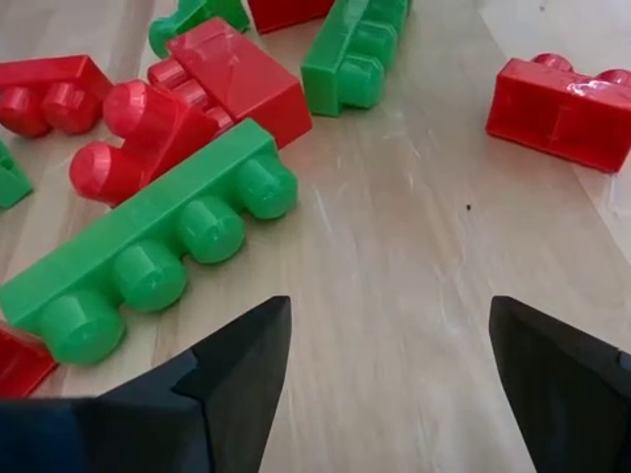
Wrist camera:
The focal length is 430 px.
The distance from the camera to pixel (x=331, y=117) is 24.5 cm.
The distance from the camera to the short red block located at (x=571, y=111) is 18.0 cm.
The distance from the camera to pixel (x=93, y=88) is 27.7 cm.
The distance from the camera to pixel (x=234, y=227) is 19.2 cm.
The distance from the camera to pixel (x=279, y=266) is 19.7 cm.
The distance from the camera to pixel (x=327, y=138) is 23.7 cm.
